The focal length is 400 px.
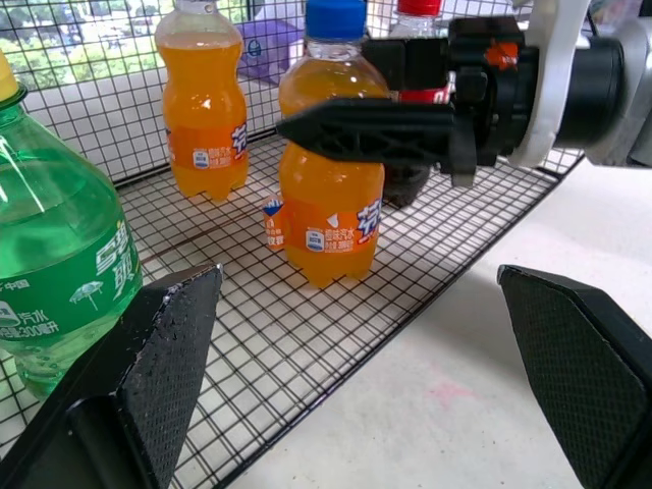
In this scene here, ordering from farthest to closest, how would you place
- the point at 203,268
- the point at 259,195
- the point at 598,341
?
the point at 259,195, the point at 203,268, the point at 598,341

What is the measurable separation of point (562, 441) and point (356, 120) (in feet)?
0.414

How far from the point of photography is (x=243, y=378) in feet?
0.694

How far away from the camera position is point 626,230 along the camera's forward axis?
31.7 cm

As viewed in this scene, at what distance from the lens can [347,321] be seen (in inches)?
9.56

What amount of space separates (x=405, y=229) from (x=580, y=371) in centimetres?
24.9

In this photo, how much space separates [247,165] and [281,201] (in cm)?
11.8

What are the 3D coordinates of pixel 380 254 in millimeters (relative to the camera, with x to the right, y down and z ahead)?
(40, 6, 292)

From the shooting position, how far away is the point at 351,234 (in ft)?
0.763

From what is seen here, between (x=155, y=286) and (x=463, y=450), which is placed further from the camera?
(x=463, y=450)

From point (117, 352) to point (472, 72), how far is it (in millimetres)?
154

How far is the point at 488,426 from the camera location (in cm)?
19.2

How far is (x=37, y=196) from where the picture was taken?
0.130 meters

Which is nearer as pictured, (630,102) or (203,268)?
(203,268)

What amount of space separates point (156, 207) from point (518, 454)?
0.984 feet

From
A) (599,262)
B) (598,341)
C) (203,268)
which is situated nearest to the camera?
(598,341)

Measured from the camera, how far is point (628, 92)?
15.0cm

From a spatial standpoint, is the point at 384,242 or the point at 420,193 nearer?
the point at 384,242

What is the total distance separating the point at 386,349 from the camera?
0.226 meters

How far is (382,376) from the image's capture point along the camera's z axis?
0.697 feet

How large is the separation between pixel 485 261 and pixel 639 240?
13.1cm

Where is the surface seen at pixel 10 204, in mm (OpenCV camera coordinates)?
(-100, -13, 125)

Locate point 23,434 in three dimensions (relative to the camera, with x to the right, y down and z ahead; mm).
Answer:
(-40, 25, 53)
